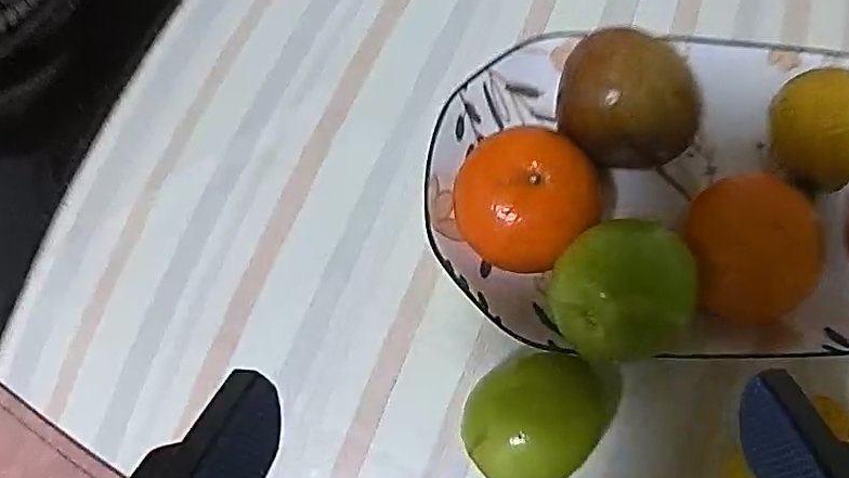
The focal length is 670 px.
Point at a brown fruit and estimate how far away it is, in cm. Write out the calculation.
Position in the image: (630, 94)
Edges: (558, 98), (700, 98)
Size in the image = 700 - 558 = 142 px
True size ≈ 6.1 cm
Depth = focal length × true size / size in the image = 670 × 6.1 / 142 = 28.8 cm
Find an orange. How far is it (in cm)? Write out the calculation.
Position in the image: (529, 192)
Edges: (473, 247), (575, 145)
Size in the image = √((575 - 473)² + (247 - 145)²) = 144 px
True size ≈ 5.9 cm
Depth = focal length × true size / size in the image = 670 × 5.9 / 144 = 27.5 cm
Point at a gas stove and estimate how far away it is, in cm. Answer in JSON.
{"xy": [23, 60], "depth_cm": 36.6}
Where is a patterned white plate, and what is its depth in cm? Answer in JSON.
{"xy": [847, 319], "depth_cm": 27.7}
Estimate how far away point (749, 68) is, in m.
0.322
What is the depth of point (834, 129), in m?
0.271
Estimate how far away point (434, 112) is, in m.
0.343
